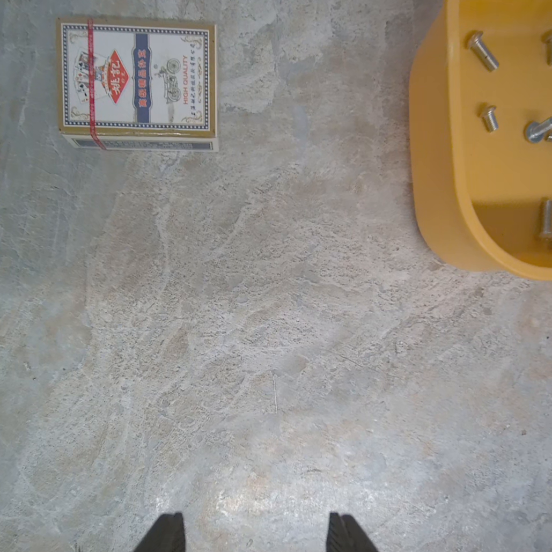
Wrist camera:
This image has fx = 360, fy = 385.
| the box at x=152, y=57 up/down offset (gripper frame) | 4.7 inches up. |
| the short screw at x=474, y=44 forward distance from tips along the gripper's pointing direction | 8.1 inches. |
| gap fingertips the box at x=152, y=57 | 8.7 inches. |
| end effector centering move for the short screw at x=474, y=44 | 5.2 inches to the right, then 5.1 inches up. |
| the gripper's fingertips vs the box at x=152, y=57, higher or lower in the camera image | Lower. |
